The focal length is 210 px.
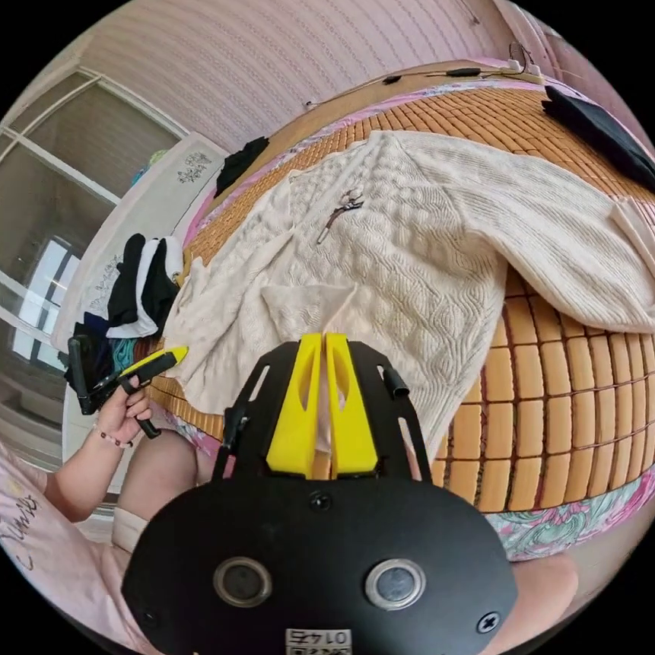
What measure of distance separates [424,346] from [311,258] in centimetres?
21.0

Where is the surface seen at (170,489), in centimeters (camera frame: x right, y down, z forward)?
(-35.7, 36.4, 31.7)

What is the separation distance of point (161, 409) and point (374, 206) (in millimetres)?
718

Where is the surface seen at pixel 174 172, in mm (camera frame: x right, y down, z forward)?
(-1146, -1189, 1118)

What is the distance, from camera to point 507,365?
0.136m

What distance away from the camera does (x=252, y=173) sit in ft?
3.012

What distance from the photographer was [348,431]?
67 mm

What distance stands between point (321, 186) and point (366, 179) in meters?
0.128

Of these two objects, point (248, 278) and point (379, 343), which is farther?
point (248, 278)

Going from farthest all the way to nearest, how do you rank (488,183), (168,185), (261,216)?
(168,185) > (261,216) > (488,183)

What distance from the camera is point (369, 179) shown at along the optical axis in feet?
1.040

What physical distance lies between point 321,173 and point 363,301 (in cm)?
40.7

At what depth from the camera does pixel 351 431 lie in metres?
0.067

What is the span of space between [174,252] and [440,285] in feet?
3.056

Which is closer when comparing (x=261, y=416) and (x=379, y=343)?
(x=261, y=416)

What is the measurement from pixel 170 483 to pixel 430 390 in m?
0.569

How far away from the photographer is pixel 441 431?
14.4 cm

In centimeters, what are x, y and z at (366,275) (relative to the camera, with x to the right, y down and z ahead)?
(4.3, -5.9, 23.4)

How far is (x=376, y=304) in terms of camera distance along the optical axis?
21.6 cm

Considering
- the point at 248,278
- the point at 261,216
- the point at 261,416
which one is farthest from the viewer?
the point at 261,216

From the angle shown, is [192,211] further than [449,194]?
Yes

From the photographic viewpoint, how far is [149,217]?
3.324 feet

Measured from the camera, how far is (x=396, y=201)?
0.255m
